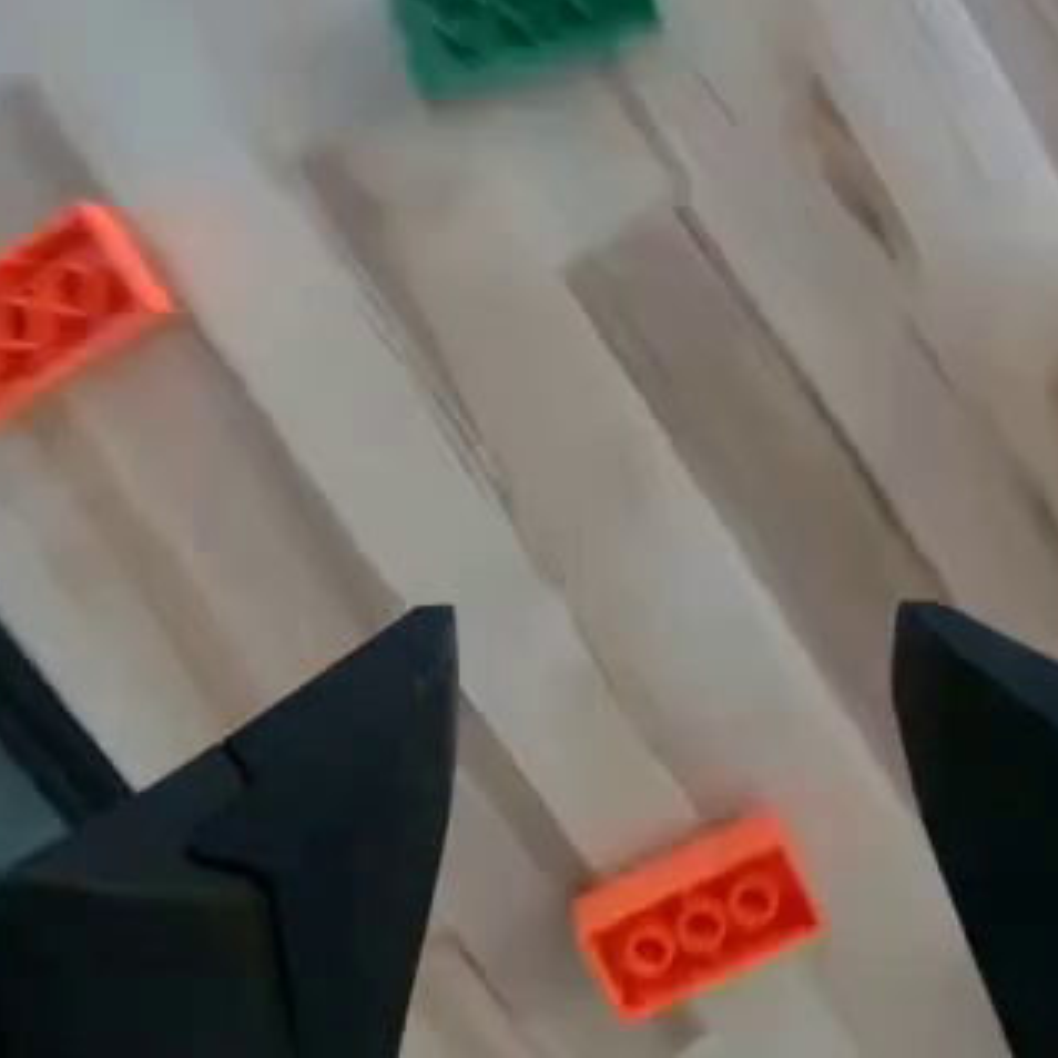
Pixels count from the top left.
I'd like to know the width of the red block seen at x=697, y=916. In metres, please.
0.037 metres

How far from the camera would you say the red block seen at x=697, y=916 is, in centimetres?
30.7 centimetres

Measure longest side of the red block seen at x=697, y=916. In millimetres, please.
66 millimetres

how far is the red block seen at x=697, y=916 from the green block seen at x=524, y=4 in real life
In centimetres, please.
25.0 centimetres

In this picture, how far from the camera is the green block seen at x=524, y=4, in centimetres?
26.4 centimetres

